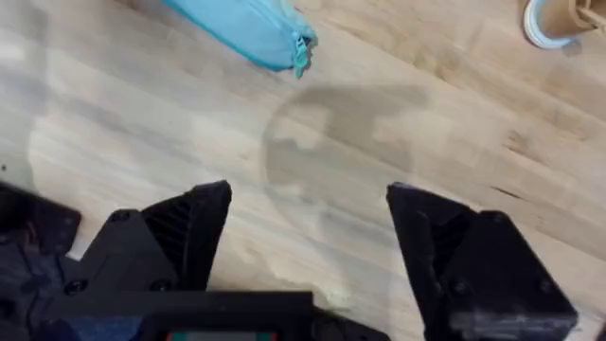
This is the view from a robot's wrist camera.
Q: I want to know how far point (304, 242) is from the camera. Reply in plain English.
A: The camera is separated from point (304, 242) by 0.518 m.
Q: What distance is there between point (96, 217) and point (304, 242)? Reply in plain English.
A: The actual distance between point (96, 217) and point (304, 242) is close to 0.305 m.
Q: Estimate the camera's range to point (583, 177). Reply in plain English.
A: The distance from the camera to point (583, 177) comes out to 0.510 m.
